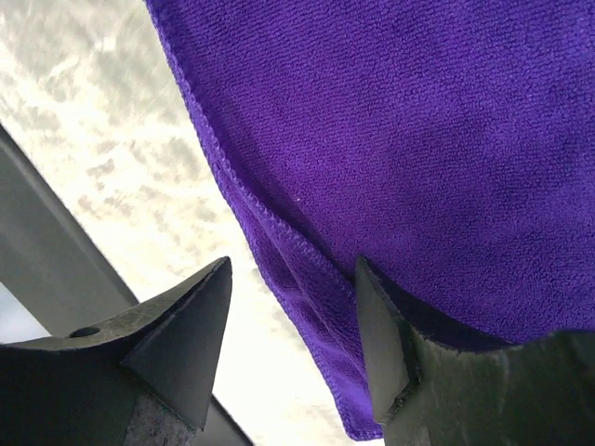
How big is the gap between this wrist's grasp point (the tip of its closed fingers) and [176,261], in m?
0.079

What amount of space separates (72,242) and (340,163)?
7.38 inches

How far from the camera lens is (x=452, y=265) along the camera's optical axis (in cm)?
12.6

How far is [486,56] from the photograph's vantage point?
95 mm

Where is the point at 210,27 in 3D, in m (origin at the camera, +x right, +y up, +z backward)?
(-0.030, 0.062, -0.116)

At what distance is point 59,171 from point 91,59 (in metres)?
0.075

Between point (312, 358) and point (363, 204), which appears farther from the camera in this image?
point (312, 358)

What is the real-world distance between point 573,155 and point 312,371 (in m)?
0.157

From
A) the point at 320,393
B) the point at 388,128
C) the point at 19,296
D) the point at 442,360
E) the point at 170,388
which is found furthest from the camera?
the point at 19,296

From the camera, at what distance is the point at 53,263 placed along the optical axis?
0.789ft

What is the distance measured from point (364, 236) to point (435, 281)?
0.030 metres

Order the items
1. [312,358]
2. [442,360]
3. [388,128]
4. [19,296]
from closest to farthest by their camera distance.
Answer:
[442,360]
[388,128]
[312,358]
[19,296]

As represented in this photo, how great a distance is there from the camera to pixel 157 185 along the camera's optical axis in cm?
17.2

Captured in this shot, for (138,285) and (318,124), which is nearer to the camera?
(318,124)

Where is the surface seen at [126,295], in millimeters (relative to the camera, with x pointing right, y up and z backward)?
(-113, -47, -231)

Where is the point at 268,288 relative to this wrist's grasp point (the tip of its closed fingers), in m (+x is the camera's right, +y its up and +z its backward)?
(-0.013, -0.015, -0.030)

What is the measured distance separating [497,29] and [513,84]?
1.5 centimetres

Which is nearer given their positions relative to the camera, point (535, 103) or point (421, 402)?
point (421, 402)

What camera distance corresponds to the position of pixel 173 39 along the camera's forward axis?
4.71 inches

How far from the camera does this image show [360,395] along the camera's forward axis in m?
0.177

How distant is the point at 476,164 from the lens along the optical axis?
10.8 cm

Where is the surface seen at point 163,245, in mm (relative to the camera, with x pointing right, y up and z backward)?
(-75, -13, -193)

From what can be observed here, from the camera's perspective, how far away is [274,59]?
0.114 m

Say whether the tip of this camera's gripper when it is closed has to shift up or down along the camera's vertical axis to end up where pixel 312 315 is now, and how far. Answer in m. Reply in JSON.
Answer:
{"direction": "down", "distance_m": 0.023}

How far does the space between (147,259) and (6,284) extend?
0.537 ft

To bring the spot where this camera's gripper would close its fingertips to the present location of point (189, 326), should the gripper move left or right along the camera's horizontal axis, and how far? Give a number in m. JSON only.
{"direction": "left", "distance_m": 0.025}

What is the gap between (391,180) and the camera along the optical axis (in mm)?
120
